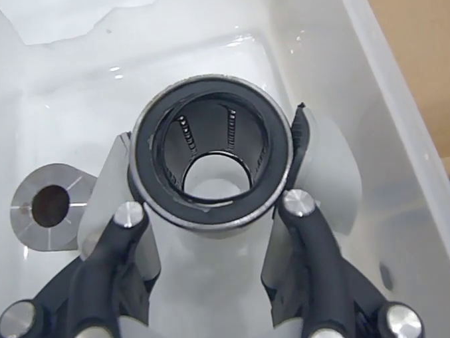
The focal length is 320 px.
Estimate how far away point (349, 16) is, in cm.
9.9
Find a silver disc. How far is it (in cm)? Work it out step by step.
Pixel: (50, 205)
Endpoints: (36, 250), (62, 163)
Apparent size = sqrt((62 - 36)**2 + (250 - 163)**2) = 91 px
True size ~ 3.7 cm
Distance from the camera = focal length * true size / apparent size = 320 * 3.7 / 91 = 13.0 cm
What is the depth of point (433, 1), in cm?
20.6
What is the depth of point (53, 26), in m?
0.17
